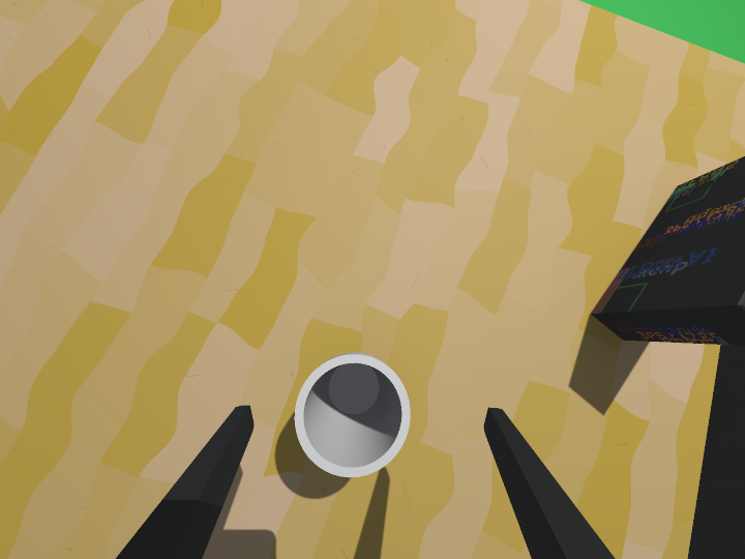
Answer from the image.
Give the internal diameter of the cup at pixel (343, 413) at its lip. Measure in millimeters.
43
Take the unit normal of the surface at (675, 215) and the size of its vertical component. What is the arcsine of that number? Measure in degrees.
0
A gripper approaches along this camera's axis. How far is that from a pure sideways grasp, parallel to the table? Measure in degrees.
80
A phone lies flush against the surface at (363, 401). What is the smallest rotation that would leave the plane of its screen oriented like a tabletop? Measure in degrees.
0
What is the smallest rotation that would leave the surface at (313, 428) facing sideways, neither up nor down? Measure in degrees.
2
